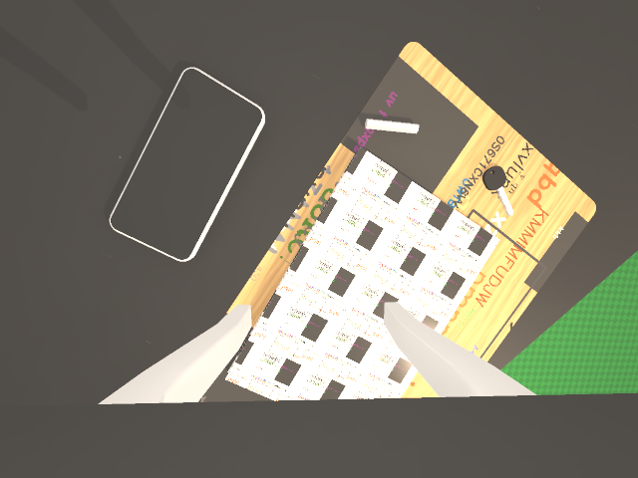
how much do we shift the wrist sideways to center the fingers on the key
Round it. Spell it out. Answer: eighteen centimetres to the right
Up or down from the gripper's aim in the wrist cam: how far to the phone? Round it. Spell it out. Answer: eight centimetres up
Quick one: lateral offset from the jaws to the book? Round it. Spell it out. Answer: three centimetres to the right
